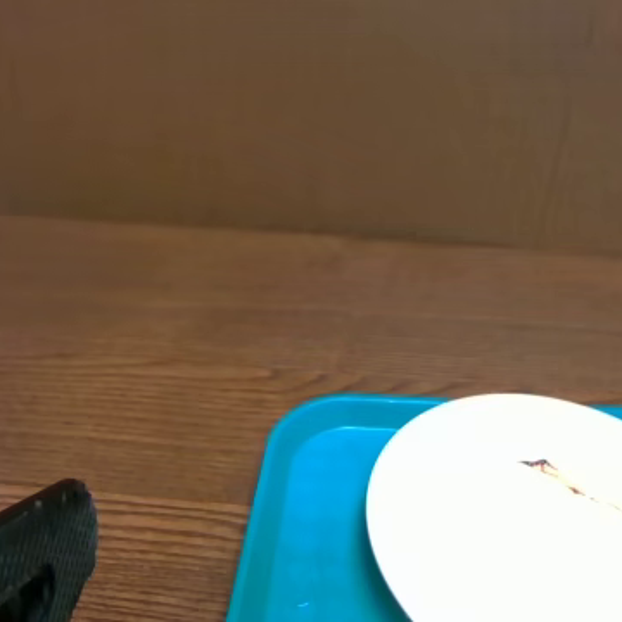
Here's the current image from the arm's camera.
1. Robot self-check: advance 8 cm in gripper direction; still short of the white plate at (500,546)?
Yes.
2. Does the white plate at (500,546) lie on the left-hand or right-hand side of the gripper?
The white plate at (500,546)? right.
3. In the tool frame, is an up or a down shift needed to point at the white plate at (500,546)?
It's down in the gripper's frame.
